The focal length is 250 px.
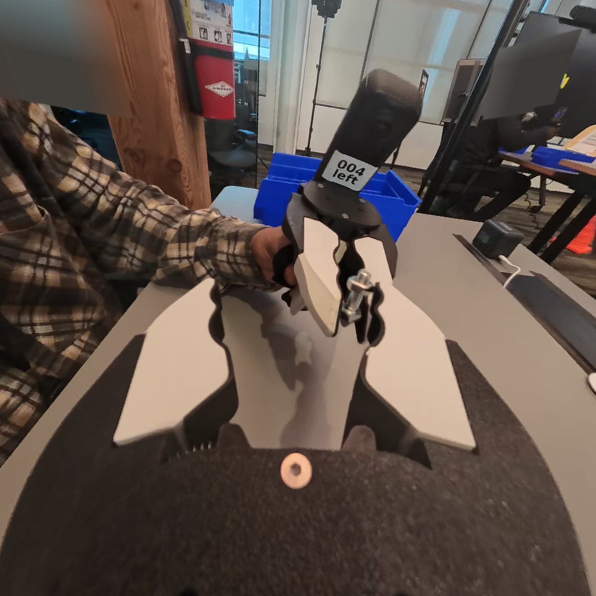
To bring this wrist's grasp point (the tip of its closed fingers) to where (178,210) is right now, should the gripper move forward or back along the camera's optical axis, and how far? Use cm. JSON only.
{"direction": "forward", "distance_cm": 20.8}

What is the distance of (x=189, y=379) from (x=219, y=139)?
267.3cm

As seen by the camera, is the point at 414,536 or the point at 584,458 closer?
the point at 414,536

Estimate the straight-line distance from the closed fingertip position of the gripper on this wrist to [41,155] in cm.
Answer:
32.9

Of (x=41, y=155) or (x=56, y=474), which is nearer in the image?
(x=56, y=474)

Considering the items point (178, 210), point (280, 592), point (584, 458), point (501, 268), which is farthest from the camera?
point (501, 268)

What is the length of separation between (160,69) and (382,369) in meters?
0.747

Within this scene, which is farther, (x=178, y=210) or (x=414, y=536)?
(x=178, y=210)

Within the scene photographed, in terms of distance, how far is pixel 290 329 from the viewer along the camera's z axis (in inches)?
12.23

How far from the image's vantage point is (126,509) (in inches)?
1.71

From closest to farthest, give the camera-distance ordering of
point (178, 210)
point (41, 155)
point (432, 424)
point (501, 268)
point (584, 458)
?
1. point (432, 424)
2. point (584, 458)
3. point (41, 155)
4. point (178, 210)
5. point (501, 268)

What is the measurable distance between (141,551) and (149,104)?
0.776 m

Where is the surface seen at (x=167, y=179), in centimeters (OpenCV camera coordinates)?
(-34.9, -31.6, 66.8)

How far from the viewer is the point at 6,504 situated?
0.163m

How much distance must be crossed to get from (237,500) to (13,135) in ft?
1.223

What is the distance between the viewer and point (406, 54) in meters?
3.846

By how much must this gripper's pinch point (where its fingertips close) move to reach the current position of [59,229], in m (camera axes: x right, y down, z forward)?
(-0.274, -0.069, 0.143)

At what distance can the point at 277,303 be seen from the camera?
344 mm

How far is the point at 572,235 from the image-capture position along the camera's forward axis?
1.844 m

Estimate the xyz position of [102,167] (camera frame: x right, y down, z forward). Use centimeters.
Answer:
(-25.0, -16.7, 32.0)

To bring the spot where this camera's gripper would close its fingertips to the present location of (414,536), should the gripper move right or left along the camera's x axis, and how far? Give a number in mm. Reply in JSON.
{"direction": "right", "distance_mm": 19}

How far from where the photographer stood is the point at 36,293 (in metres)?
0.246

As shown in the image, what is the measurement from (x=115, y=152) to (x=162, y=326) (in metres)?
3.530

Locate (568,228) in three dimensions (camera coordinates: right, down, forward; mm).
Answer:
(2005, -511, 1852)

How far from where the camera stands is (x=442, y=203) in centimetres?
243.3

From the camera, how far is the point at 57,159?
10.98 inches

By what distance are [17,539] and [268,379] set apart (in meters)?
0.217
